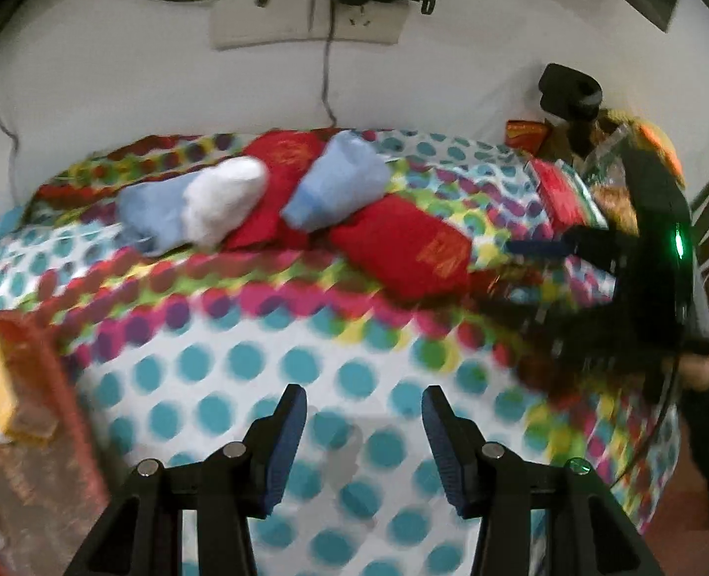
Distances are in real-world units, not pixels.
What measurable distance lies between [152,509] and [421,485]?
0.146 m

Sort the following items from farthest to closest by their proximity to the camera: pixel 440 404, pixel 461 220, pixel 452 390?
pixel 461 220, pixel 452 390, pixel 440 404

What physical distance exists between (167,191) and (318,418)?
19.4 centimetres

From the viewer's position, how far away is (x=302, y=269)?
0.697ft

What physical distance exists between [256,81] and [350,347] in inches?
10.22

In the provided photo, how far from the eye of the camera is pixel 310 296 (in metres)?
0.202

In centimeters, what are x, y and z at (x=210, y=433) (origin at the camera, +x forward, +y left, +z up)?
(14.7, 8.4, -8.3)

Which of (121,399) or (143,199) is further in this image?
(143,199)

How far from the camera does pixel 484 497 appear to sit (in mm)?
58

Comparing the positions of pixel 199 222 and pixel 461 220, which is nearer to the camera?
pixel 199 222

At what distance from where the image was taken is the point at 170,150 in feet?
0.830

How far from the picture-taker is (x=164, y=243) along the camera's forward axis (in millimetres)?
197

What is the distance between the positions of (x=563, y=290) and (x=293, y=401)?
236mm

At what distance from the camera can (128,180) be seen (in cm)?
24.8

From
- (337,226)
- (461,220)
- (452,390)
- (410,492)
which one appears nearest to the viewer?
(410,492)

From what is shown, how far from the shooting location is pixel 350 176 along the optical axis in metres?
0.178

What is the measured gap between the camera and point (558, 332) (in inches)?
5.72

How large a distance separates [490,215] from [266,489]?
285 millimetres

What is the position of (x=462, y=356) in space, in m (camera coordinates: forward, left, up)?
(0.191, -0.072, -0.045)

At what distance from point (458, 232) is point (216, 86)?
0.258 metres

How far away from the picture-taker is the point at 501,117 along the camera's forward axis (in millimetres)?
330

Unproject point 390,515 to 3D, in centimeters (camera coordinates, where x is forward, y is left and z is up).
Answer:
(13.3, -1.9, -12.6)

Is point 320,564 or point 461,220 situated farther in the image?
point 461,220
